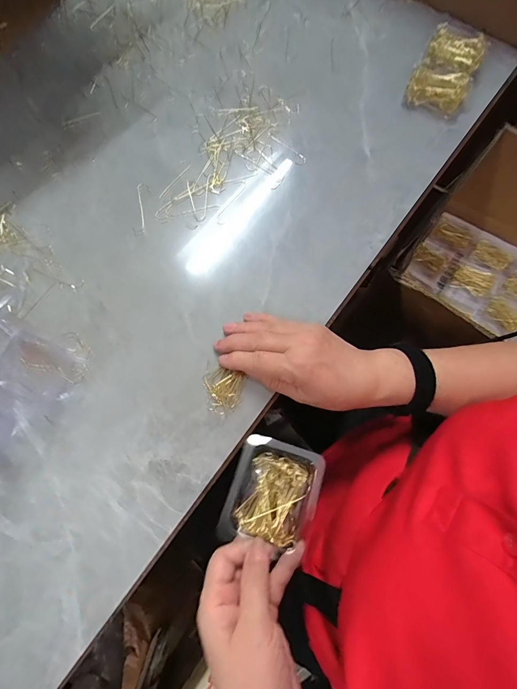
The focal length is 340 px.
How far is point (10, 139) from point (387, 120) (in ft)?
1.510

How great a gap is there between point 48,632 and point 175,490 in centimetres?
14.4

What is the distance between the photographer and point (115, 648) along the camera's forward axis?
21.30 inches

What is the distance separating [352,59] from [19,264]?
1.626 ft

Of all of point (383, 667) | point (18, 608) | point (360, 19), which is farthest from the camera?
point (360, 19)

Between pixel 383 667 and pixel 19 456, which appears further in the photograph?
pixel 19 456

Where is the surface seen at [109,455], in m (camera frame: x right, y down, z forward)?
(-0.137, 0.102, 0.312)

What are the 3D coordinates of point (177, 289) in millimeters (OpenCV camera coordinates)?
(-85, -58, 357)

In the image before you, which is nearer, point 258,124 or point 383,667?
point 383,667

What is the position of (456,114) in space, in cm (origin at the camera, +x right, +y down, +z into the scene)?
(24.5, -28.4, 41.9)

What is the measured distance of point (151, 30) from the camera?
464mm

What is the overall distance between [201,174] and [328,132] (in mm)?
167

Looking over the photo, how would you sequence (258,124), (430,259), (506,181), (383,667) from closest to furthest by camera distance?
(383,667) < (258,124) < (506,181) < (430,259)

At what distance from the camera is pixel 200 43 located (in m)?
0.460

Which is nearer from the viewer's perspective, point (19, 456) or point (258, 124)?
point (19, 456)

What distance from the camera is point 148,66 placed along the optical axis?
444mm

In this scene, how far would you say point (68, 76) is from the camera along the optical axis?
44.0 cm

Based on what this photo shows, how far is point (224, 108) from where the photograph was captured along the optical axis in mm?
426

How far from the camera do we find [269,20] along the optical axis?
484mm

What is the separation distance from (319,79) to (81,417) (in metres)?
0.510

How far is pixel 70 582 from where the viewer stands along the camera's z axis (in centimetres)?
28.5

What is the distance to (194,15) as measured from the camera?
47.9cm

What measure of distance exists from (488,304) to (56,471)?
712 mm
